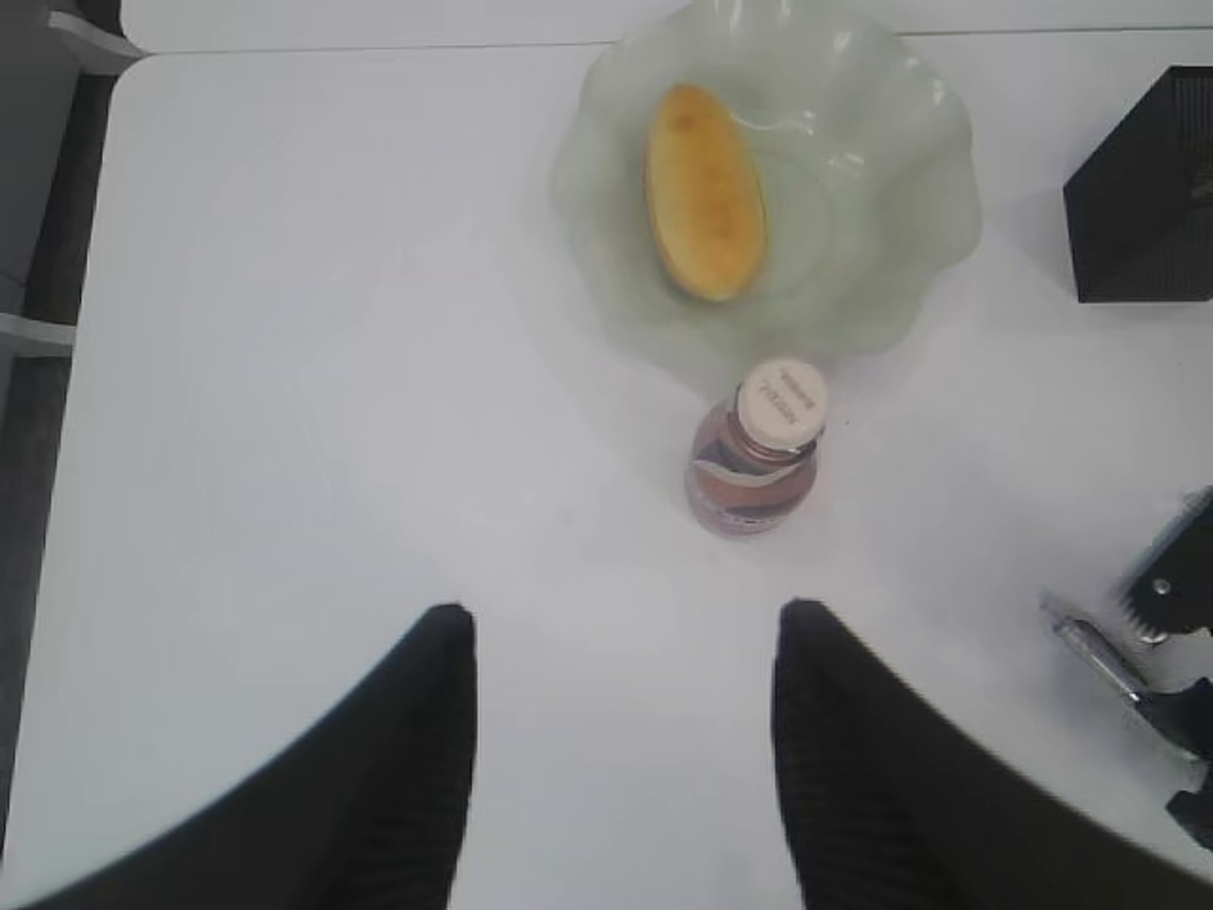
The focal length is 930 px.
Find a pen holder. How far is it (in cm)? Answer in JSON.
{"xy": [1147, 190], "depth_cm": 44.3}
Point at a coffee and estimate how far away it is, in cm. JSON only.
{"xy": [759, 452], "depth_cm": 35.2}
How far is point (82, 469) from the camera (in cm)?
50.7
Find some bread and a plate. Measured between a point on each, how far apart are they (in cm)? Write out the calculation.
Bread: pixel (700, 186), depth ≈ 46.6 cm
Plate: pixel (908, 230), depth ≈ 49.6 cm
Gap across the image ≈ 11.4 cm
Depth gap = 49.6 - 46.6 = 3.0 cm
Straight-line distance = √(gap across the image² + depth gap²) = √(11.4² + 3.0²) = 11.8 cm
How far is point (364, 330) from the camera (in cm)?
52.1
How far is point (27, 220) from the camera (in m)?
1.263
